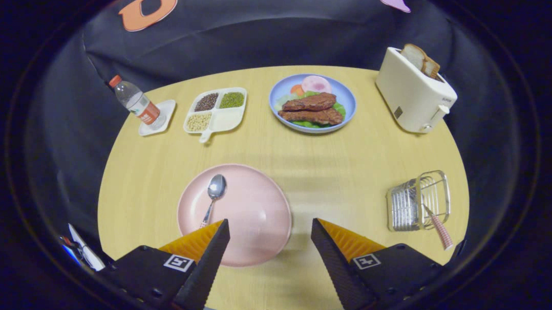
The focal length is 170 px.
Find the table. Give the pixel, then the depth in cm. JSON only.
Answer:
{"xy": [348, 154], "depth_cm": 31.9}

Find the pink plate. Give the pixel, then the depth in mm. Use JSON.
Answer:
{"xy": [256, 220], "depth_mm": 265}

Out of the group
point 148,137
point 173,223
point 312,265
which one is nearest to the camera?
point 312,265

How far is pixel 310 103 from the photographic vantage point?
1.096 feet

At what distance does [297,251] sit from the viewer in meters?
0.237

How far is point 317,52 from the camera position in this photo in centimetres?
49.5

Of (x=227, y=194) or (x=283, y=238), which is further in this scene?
(x=227, y=194)

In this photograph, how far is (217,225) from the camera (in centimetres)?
12.7

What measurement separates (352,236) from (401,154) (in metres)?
0.311

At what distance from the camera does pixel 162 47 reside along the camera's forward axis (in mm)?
392

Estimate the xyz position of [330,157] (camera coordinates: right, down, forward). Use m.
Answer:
(0.109, 0.007, 0.320)

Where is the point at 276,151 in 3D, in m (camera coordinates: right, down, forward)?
(0.001, -0.009, 0.336)

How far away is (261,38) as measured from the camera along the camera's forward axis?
0.442 meters

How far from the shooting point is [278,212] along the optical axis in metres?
0.264

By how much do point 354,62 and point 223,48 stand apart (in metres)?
0.527

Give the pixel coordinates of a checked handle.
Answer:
(439,228)

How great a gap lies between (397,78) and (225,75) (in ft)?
1.743

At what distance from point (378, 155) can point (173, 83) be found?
0.851 m

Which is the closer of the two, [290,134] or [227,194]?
[227,194]

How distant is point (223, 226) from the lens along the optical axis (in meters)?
0.125

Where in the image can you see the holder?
[417,201]
